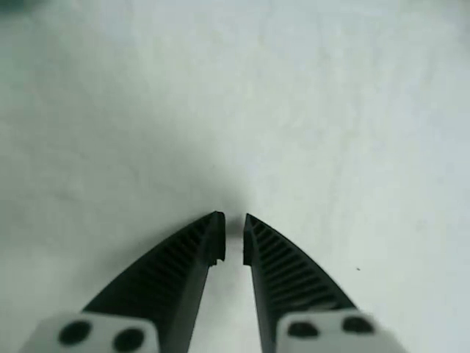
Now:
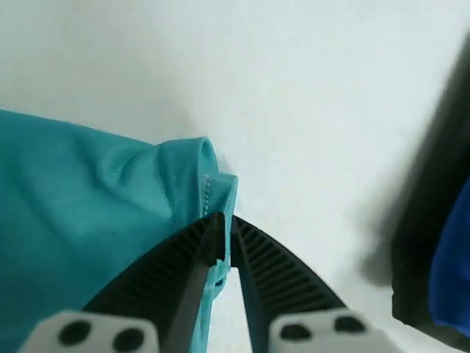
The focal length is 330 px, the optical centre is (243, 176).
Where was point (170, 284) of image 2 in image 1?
on the gripper
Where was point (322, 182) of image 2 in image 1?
out of view
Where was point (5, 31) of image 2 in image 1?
out of view
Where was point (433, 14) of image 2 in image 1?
out of view
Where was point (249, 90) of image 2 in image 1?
out of view
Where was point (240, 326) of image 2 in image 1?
out of view
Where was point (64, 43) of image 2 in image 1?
out of view
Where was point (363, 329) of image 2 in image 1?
on the gripper
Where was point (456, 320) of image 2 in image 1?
out of view
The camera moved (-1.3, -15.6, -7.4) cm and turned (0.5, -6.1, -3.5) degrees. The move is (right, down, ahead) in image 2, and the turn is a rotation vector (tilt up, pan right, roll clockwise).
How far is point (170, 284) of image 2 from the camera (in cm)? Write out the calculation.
Match in image 1: it moves with the camera, so can't triangulate
Estimated depth ≈ 9.3 cm
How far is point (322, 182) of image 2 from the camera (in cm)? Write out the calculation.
Match in image 1: out of view, so can't triangulate
Estimated depth ≈ 17.7 cm
